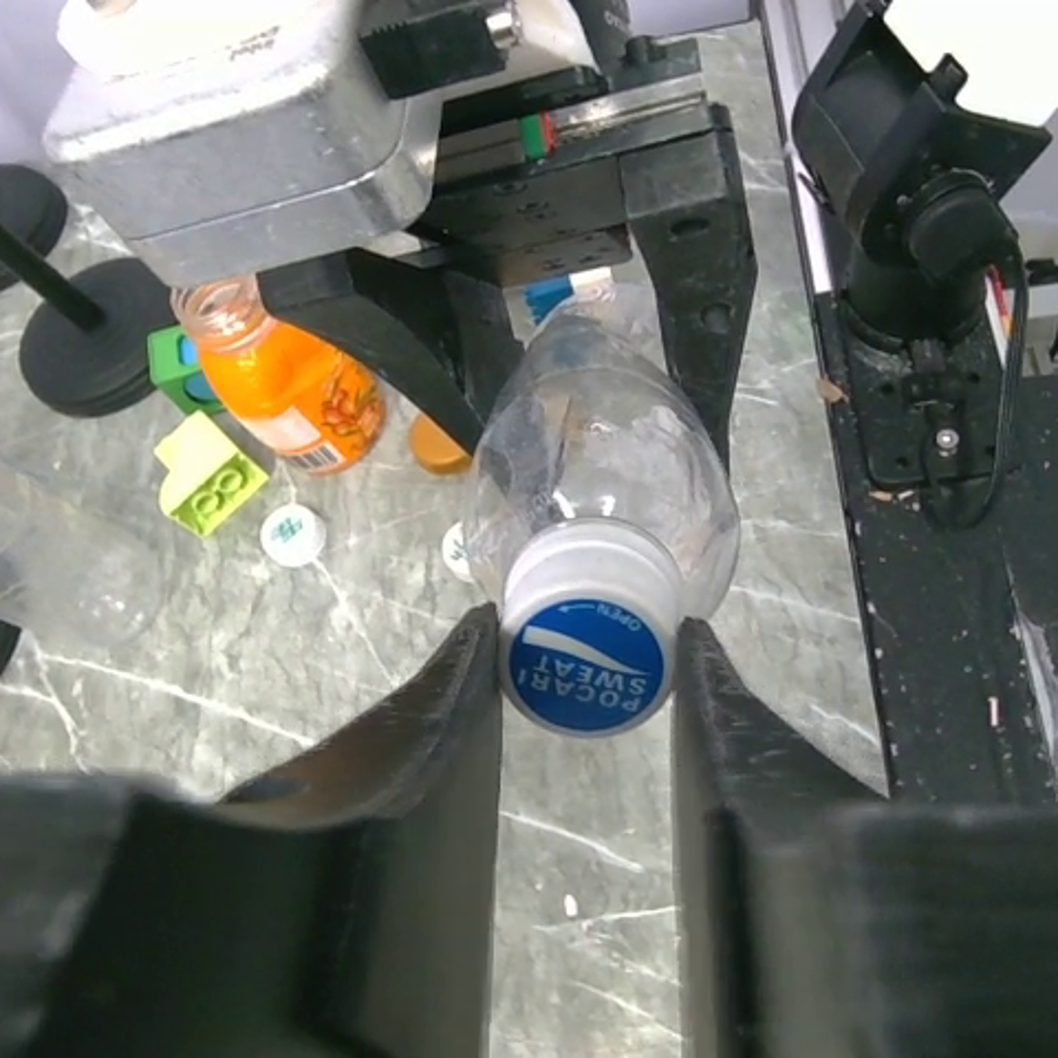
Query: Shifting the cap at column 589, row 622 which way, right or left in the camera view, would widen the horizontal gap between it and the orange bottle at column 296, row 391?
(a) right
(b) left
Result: a
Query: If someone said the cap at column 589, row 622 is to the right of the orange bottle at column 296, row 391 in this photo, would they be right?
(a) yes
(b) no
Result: a
